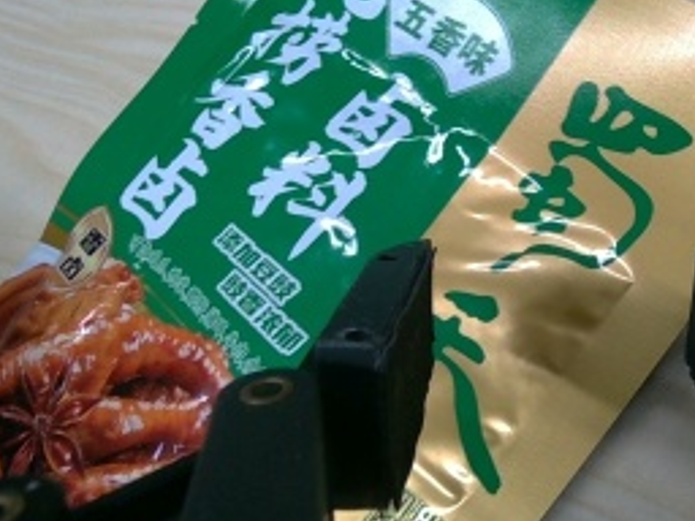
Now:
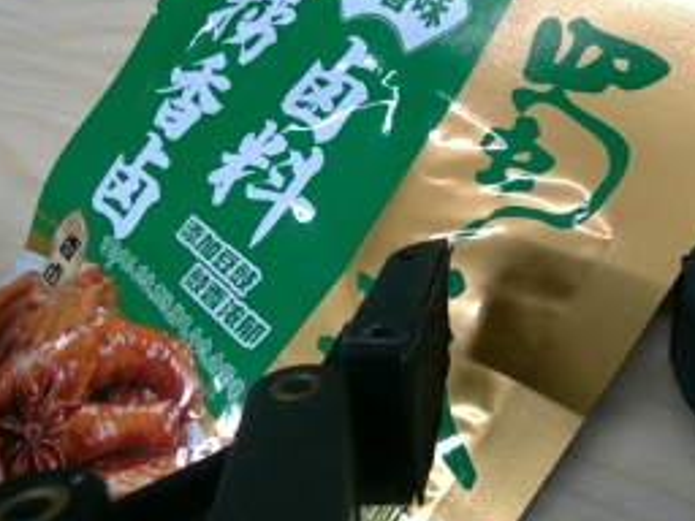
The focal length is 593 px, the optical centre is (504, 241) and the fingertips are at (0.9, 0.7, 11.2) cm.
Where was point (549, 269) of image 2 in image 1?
[576, 303]
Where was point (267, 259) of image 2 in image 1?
[306, 271]
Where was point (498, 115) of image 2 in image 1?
[535, 162]
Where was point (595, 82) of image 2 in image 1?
[626, 143]
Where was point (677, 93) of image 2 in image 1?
out of view
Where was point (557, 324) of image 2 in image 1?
[581, 351]
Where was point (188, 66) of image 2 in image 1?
[229, 80]
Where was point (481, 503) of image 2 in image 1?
[504, 507]
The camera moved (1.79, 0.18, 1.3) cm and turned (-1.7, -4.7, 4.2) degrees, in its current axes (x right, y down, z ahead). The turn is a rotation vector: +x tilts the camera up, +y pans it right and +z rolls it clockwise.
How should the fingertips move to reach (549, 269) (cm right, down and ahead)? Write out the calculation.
Match in image 1: (576, 303)
Lens distortion: small
With the camera's turn undone = (576, 303) rotated by (1.7, 4.7, -4.2) degrees = (629, 279)
Disparity in x = 629 - 549 = 80 px
Pixels from centre = 629 - 504 = 125 px
Depth = (focal length × move right - pixels from centre × move ahead) / disparity = (593 × 1.79 - 125 × 1.3) / 80 = (1061.47 - 162.5) / 80 = 898.97 / 80 = 11.2 cm
Right of the camera = (x - centre x) × depth / focal length = (549 - 504) × 11.2 / 593 = 0.8 cm
Down from the camera = (y - centre y) × depth / focal length = (269 - 241) × 11.2 / 593 = 0.5 cm
Offset = (right, down, depth) - fingertips = (0.8, 0.5, 11.2) - (0.9, 0.7, 11.2) = (-0.1, -0.2, 0.0) cm
Between the fingers? yes
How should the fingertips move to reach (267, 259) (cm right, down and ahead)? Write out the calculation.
Match in image 1: (306, 271)
Lens distortion: small
With the camera's turn undone = (306, 271) rotated by (1.7, 4.7, -4.2) degrees = (361, 265)
Disparity in x = 361 - 267 = 94 px
Pixels from centre = 361 - 504 = -143 px
Depth = (focal length × move right - pixels from centre × move ahead) / disparity = (593 × 1.79 - (-143) × 1.3) / 94 = (1061.47 - (-185.9)) / 94 = 1247.37 / 94 = 13.3 cm
Right of the camera = (x - centre x) × depth / focal length = (267 - 504) × 13.3 / 593 = -5.3 cm
Down from the camera = (y - centre y) × depth / focal length = (259 - 241) × 13.3 / 593 = 0.4 cm
Offset = (right, down, depth) - fingertips = (-5.3, 0.4, 13.3) - (0.9, 0.7, 11.2) = (-6.2, -0.3, 2.1) cm
Between the fingers? no
